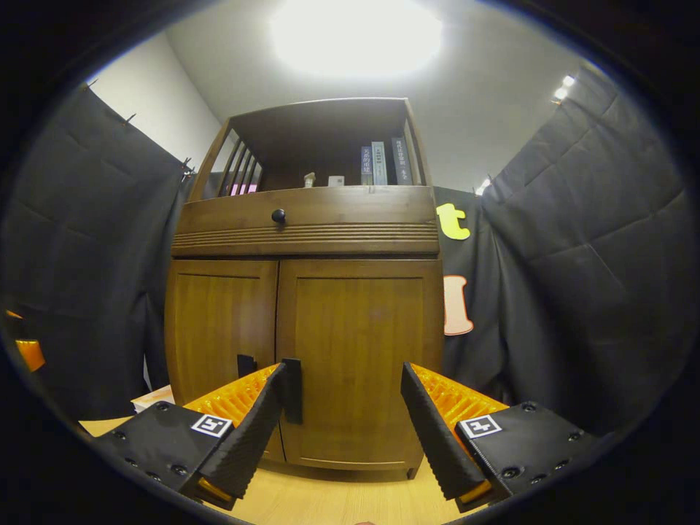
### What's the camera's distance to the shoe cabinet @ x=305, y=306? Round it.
14 inches

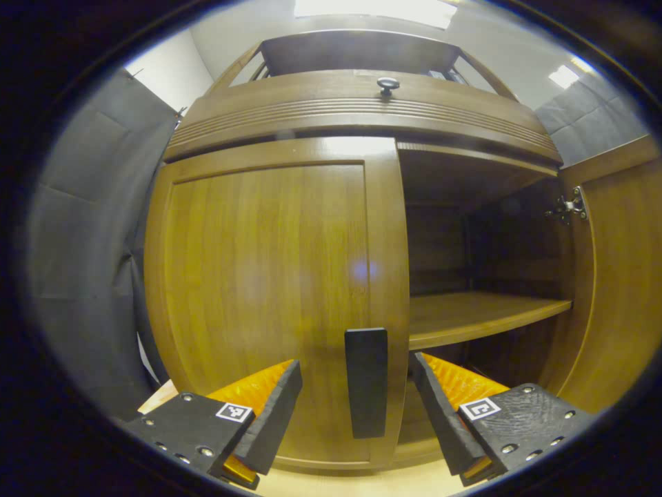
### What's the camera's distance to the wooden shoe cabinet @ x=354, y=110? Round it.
8 inches

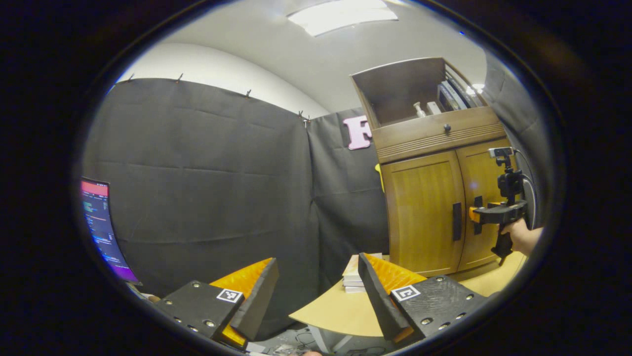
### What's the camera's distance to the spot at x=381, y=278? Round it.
3 inches

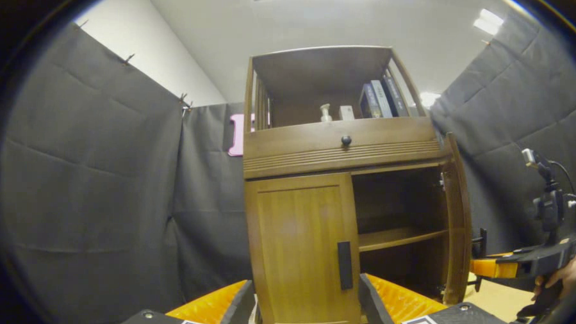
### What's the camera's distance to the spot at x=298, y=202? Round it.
21 inches

